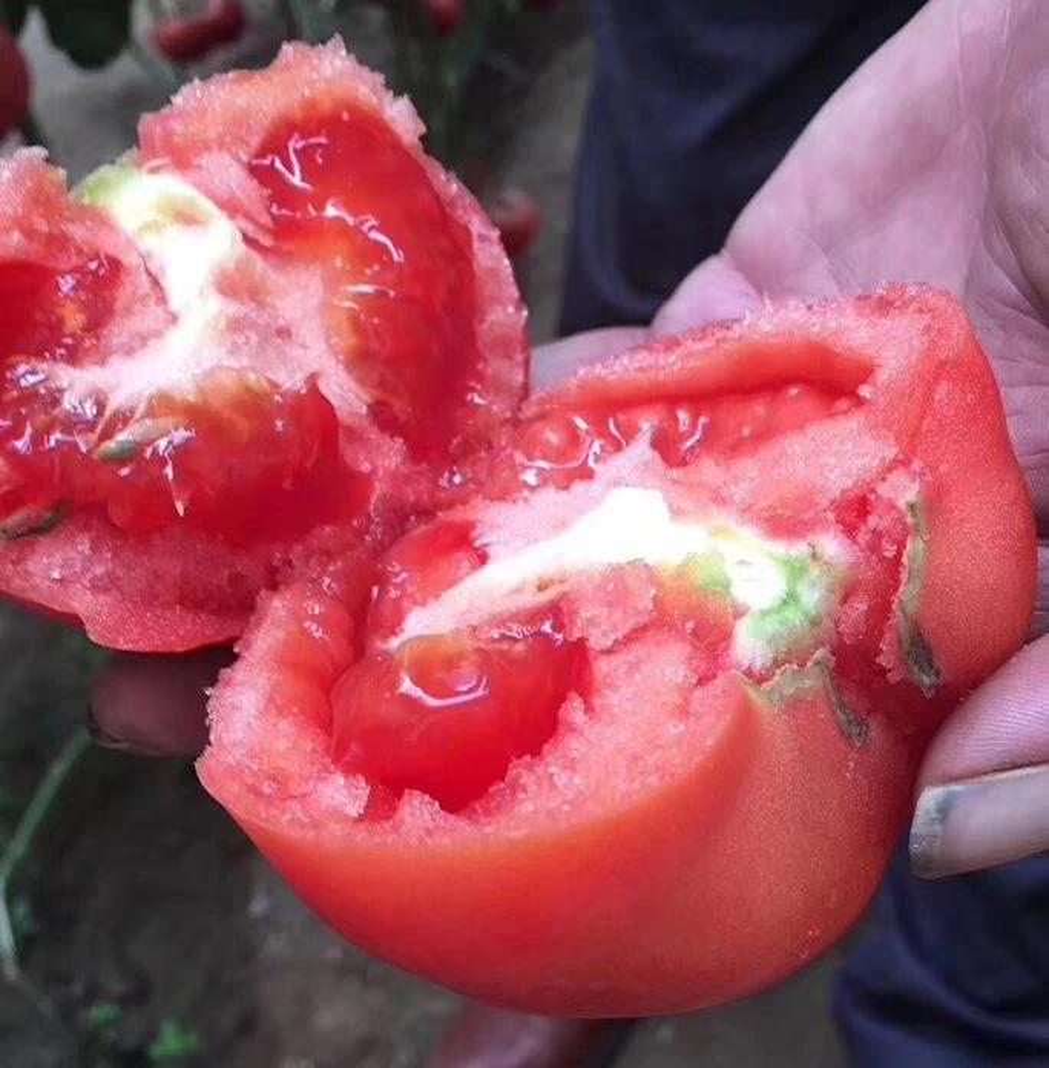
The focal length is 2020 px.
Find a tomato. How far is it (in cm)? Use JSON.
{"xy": [647, 668], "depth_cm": 19.8}
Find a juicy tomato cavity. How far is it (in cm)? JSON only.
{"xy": [379, 266], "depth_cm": 23.4}
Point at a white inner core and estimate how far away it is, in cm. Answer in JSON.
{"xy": [628, 545], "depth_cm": 21.0}
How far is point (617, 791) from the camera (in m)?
0.187
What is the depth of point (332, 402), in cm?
22.9
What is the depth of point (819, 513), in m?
0.209
